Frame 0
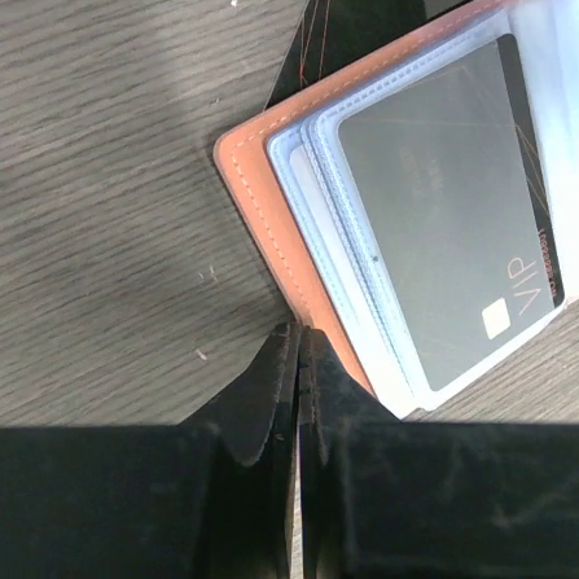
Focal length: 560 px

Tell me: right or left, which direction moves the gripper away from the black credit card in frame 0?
left
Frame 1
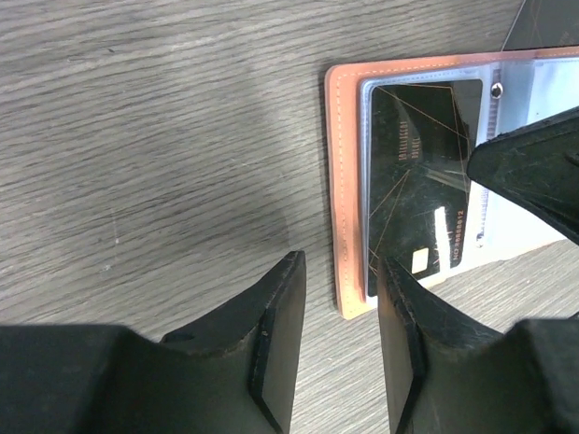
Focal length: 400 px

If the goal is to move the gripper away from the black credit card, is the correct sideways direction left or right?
left
